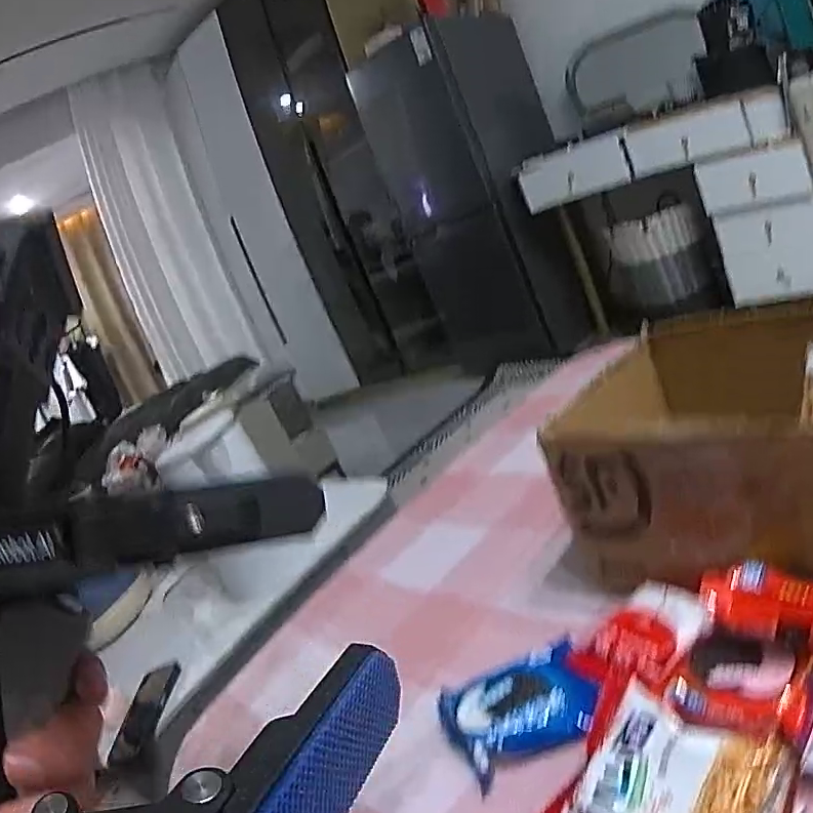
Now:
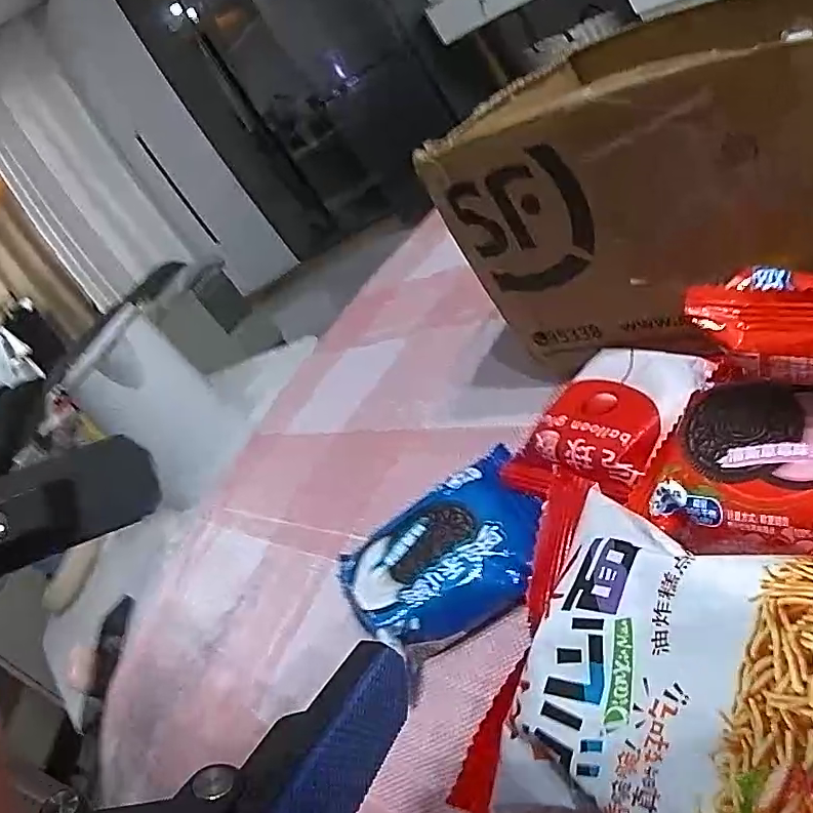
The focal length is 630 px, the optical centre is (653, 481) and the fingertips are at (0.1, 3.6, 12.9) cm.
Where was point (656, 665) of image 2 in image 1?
[658, 782]
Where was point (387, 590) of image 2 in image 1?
[484, 722]
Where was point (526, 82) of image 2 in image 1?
[612, 354]
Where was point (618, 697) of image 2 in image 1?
[635, 796]
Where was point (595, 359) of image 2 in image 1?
[640, 588]
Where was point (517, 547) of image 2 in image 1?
[576, 708]
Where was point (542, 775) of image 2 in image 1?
out of view
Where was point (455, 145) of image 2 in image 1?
[566, 430]
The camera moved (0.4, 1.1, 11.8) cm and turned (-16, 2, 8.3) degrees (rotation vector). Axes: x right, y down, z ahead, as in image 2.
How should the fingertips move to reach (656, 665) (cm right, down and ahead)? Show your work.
Same point in image 1: (658, 782)
Lens distortion: too large to triangulate
Depth: about 11.8 cm
Right of the camera: about 0.1 cm
Down from the camera: about 3.6 cm
From the fingertips = (right, down, depth) - fingertips = (0.1, 3.6, 11.8) - (0.1, 3.6, 12.9) = (0.0, 0.0, -1.1) cm
Is that point where the fingertips would close? yes
